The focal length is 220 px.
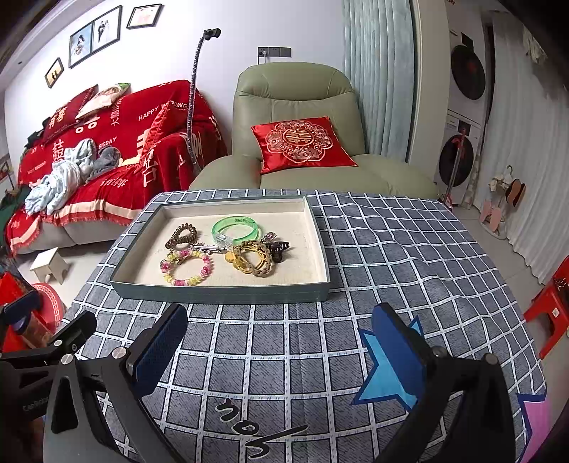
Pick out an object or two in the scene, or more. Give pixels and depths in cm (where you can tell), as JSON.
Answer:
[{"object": "grey-green tray", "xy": [220, 294], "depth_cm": 23.5}, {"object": "brown coil hair tie", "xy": [182, 235]}, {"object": "pink-and-yellow bead bracelet", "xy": [185, 267]}, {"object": "green bangle", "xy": [234, 228]}, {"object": "green armchair", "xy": [298, 142], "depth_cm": 88.8}, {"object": "silver hair clip", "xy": [205, 248], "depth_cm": 31.5}]

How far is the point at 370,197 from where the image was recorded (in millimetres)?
462

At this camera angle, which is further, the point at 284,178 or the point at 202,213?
the point at 284,178

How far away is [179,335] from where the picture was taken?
0.299 feet

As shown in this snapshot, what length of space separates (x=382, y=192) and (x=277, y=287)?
0.638 metres

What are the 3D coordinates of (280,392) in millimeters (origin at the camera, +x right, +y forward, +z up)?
(2, 169, -138)

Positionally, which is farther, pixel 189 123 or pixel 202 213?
pixel 189 123

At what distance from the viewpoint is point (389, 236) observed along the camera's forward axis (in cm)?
35.2

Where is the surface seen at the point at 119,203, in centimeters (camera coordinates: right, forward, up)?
(-77.7, 85.2, 19.3)

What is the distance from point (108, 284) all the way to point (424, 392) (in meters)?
0.390

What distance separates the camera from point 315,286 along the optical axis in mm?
233

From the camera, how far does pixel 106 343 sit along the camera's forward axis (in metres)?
0.191

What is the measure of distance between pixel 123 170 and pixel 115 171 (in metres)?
0.093

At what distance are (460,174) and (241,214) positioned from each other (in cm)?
198.3

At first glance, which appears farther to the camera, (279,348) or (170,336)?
(279,348)

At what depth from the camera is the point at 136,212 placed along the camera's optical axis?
87.6cm

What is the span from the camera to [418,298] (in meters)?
0.244

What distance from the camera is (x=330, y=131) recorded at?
969 millimetres
